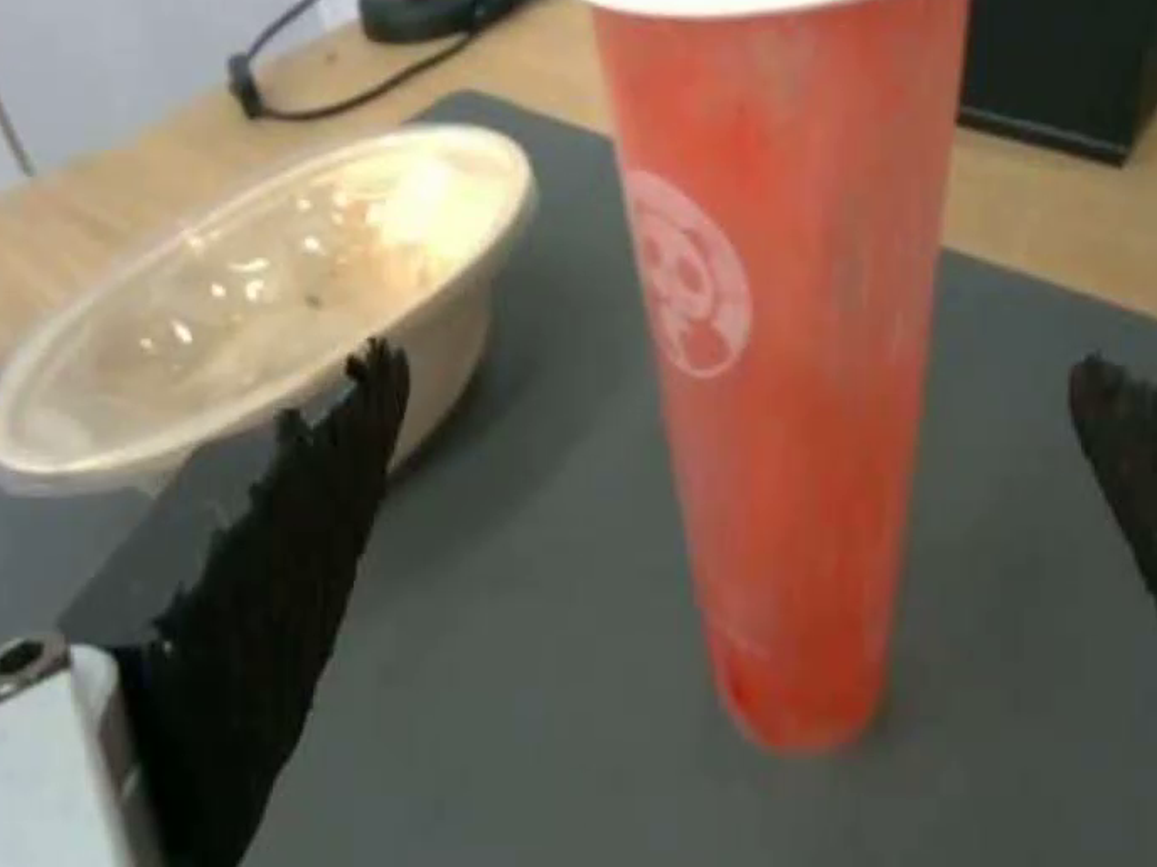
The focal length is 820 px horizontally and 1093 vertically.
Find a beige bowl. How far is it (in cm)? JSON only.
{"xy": [256, 295], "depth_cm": 35.7}
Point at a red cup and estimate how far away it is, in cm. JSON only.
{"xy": [780, 345], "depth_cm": 15.8}
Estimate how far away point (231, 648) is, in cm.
8.2
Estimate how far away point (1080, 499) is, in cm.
28.9
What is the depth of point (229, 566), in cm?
8.1
